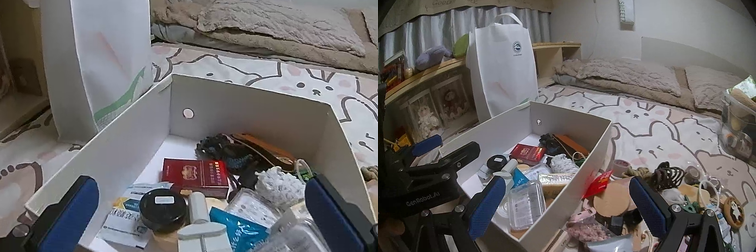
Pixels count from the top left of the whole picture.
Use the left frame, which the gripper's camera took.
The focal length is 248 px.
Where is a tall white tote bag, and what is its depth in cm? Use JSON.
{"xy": [93, 24], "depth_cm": 32.7}
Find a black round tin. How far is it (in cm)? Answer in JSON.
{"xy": [161, 207], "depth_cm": 23.4}
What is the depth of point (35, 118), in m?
0.423
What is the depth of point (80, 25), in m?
0.307
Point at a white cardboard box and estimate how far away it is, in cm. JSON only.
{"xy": [130, 121], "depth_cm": 28.6}
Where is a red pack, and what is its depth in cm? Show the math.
Location: (196, 173)
Edge pixels: (161, 172), (227, 180)
Size in pixels = √((227 - 161)² + (180 - 172)²) = 66 px
Real size ≈ 8.8 cm
Depth = focal length · real size / size in pixels = 248 · 8.8 / 66 = 33.1 cm
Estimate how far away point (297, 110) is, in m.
0.357
